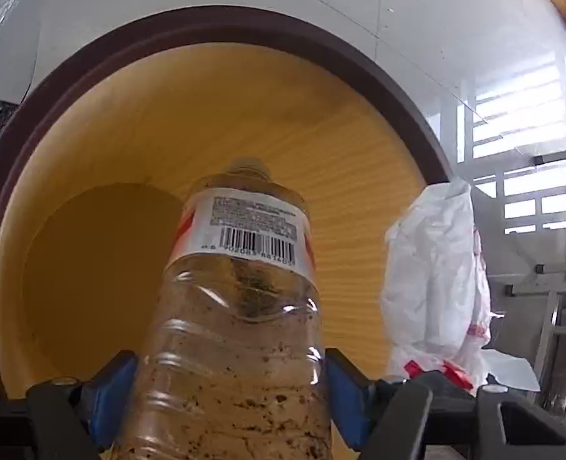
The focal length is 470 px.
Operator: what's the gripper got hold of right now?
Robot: a clear plastic bottle
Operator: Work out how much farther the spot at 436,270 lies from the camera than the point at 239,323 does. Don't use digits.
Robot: seven centimetres
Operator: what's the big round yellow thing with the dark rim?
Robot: a bin or bucket
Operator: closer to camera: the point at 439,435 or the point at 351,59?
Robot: the point at 439,435
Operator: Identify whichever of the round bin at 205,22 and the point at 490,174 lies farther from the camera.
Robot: the point at 490,174
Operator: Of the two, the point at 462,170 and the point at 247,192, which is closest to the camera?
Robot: the point at 247,192
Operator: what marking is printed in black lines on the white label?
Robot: a barcode
